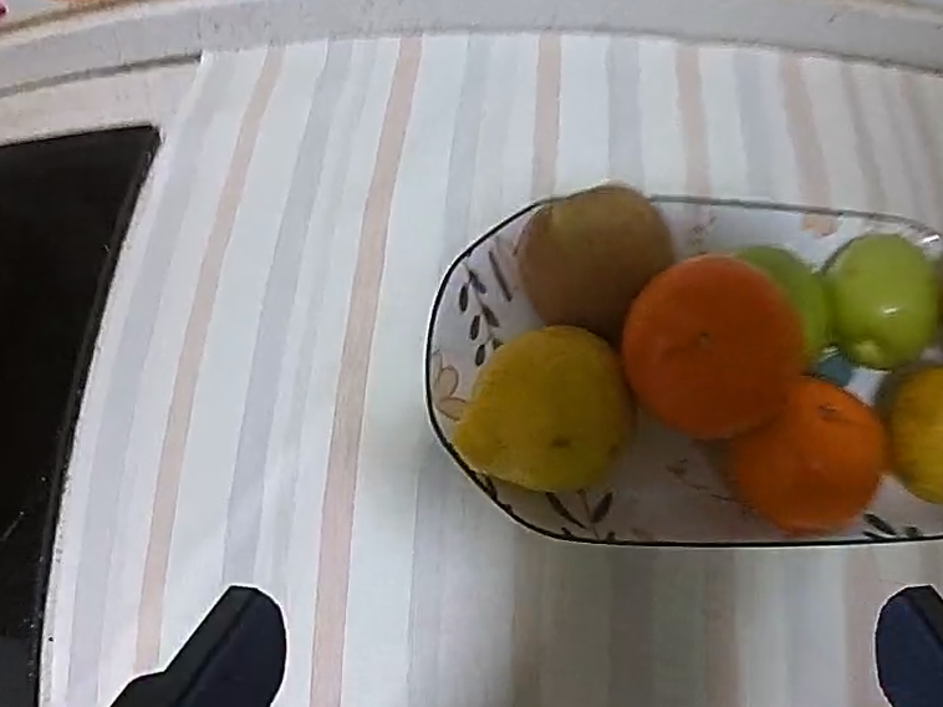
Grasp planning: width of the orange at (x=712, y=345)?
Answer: approx. 6.2 cm
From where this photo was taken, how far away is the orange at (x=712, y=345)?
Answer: approx. 25.0 cm
